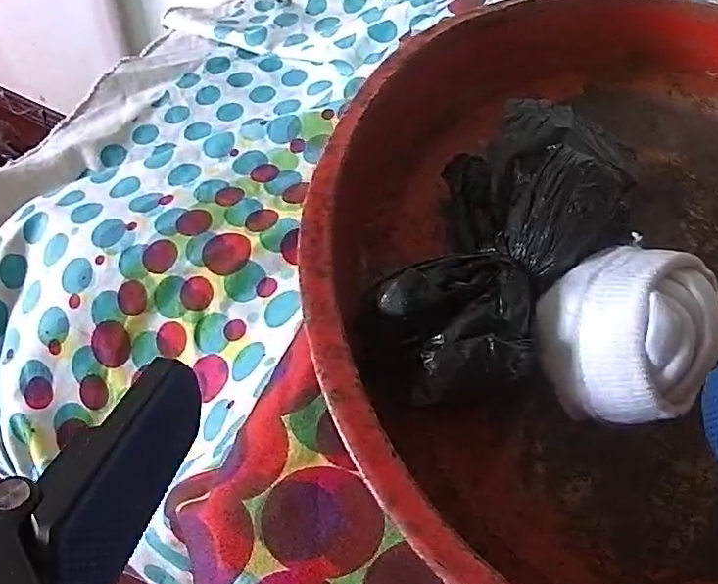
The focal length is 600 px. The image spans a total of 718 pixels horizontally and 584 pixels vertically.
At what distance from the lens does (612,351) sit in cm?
14.7

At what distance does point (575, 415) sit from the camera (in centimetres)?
16.6

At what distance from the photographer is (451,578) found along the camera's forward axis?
119 millimetres

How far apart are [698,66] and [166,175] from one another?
0.341 metres

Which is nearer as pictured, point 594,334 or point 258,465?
point 594,334

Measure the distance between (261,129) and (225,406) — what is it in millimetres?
199

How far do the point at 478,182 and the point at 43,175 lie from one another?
0.384 meters

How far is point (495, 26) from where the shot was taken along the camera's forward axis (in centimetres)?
24.9

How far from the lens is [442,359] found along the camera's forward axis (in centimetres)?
15.4

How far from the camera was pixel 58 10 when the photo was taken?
31.73 inches

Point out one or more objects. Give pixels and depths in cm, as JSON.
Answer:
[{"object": "rolled white sock", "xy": [632, 334], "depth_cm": 14.3}, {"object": "cloth", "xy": [140, 212], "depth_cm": 36.6}, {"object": "large red basin", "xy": [356, 153], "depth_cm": 19.9}]

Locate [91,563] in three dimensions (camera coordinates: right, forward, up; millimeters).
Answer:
(-39, 75, -40)

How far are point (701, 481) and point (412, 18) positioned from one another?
1.274 feet

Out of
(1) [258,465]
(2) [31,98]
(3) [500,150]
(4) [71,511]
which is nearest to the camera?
(4) [71,511]

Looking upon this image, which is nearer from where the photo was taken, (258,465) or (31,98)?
(258,465)

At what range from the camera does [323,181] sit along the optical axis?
0.184m

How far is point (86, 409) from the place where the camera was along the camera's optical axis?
31.8cm

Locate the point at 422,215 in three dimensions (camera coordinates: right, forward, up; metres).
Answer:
(0.024, 0.223, 0.029)
